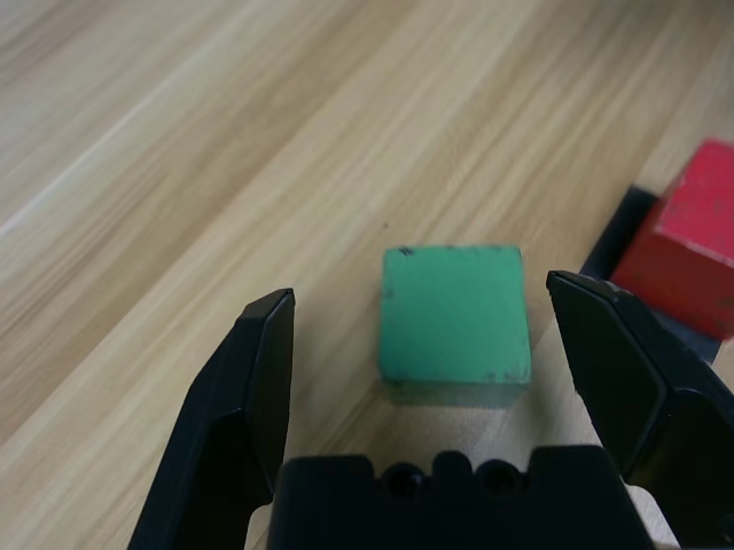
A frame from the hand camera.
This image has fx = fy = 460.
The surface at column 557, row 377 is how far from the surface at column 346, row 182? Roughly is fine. Around 11 cm.
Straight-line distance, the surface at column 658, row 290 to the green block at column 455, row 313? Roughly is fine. 8 cm
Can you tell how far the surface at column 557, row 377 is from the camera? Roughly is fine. Estimated at 15 cm.
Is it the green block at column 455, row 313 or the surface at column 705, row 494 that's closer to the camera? It looks like the surface at column 705, row 494 is nearer.
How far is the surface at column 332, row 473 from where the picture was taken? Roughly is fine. That's 6 cm.
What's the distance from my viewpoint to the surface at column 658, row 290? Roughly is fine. Looks like 15 cm.
